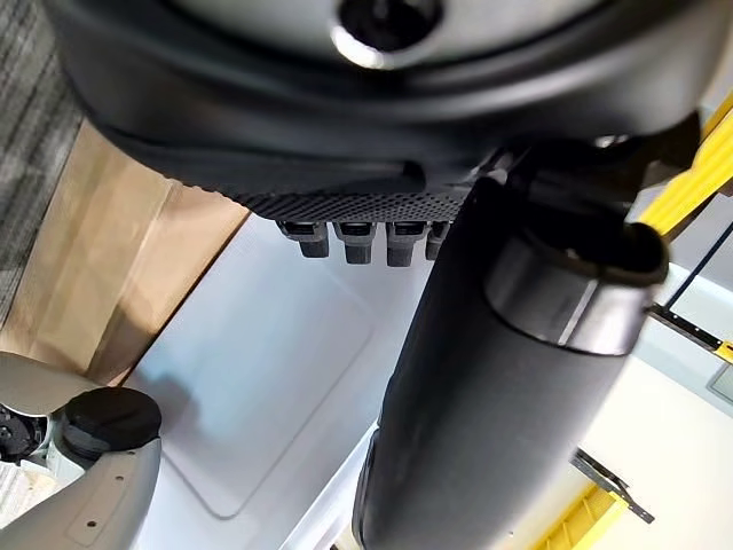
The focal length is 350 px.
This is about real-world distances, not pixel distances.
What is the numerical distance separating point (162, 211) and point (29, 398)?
0.687 feet

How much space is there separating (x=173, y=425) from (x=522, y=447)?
0.39 meters

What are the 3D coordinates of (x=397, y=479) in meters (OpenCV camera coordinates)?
(0.003, 0.043, 0.078)

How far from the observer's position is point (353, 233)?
144 millimetres

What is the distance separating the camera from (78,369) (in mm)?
385

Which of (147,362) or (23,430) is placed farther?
(147,362)

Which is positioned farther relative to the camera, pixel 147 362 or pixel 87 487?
pixel 147 362

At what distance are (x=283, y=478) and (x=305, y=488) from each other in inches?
0.88

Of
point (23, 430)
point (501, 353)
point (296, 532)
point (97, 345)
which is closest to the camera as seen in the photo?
point (501, 353)

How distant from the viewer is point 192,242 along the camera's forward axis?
1.263 feet

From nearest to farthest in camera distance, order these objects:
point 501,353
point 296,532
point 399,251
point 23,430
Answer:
point 501,353 → point 399,251 → point 296,532 → point 23,430

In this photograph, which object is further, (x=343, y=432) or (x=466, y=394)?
(x=343, y=432)

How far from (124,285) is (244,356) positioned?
6.17 inches

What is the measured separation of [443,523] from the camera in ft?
0.25

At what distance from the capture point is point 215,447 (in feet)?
1.04

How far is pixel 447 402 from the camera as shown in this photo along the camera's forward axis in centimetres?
6.5

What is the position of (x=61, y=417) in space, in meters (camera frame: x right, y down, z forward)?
(-0.296, 0.119, 0.315)

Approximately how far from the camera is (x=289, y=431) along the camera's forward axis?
0.950 ft

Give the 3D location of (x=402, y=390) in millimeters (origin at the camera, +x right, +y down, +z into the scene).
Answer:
(4, 22, 75)

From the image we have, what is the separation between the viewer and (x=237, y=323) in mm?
361

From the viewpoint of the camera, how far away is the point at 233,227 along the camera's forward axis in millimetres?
406

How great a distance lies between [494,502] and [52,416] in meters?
0.41

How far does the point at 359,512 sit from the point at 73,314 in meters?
0.46
